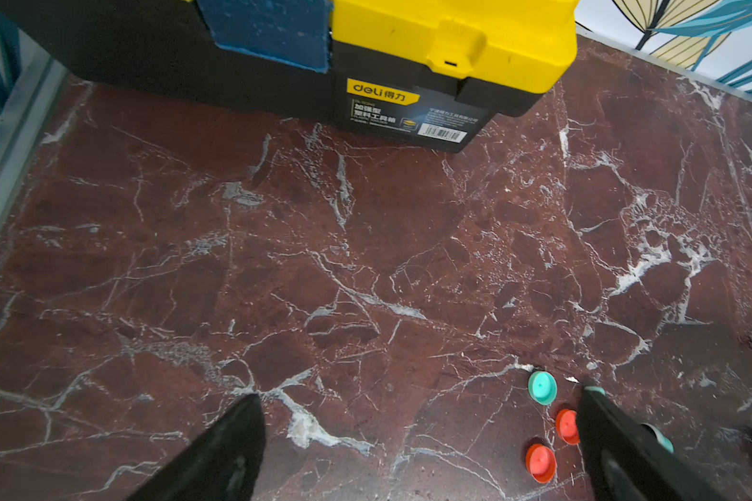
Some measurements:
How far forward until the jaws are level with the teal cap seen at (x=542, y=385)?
about 14.5 cm
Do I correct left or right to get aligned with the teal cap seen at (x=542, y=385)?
right
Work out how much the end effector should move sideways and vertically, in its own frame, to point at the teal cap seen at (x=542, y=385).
11.4 cm to the right and 17.8 cm down
